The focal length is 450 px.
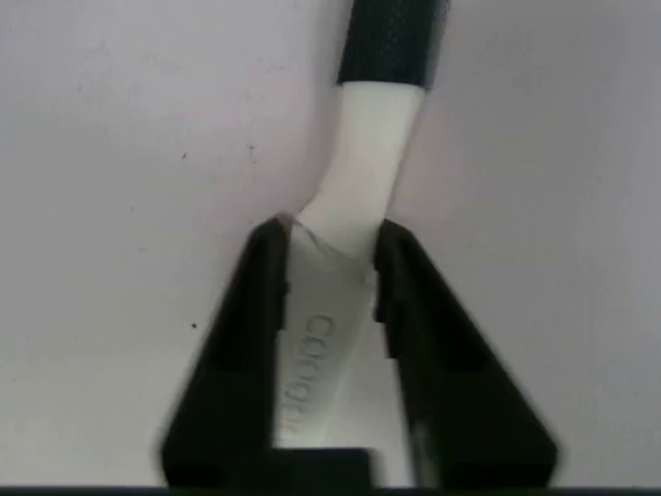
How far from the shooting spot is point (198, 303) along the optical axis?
13.7 cm

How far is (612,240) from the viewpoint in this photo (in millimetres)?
144

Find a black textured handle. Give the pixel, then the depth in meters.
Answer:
[393, 42], 0.116 meters

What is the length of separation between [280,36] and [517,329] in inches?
4.53

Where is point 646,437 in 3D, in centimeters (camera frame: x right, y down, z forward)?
(11.1, 6.7, 16.5)

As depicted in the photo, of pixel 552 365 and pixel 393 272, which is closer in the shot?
pixel 393 272

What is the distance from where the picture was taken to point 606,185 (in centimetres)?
13.8

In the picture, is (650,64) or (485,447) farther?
(650,64)

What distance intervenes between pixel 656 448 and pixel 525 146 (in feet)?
0.397

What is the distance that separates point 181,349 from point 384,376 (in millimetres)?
66

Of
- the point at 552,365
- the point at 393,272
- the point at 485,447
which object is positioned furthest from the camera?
the point at 552,365

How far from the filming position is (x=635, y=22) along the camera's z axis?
125 mm

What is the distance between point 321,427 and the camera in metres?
0.147

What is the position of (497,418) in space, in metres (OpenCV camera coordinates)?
(0.026, 0.027, 0.073)

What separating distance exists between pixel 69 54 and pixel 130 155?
0.030m

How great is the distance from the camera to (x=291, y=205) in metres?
0.131

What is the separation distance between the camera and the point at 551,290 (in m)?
0.147

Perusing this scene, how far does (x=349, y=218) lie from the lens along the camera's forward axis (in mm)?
127
